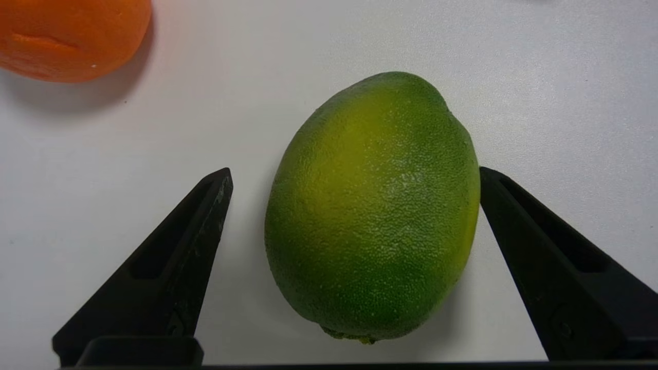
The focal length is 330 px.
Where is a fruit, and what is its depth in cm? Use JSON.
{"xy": [373, 204], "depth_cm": 8.1}
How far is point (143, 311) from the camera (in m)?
0.065
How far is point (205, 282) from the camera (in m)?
0.092
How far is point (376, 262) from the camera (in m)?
0.081
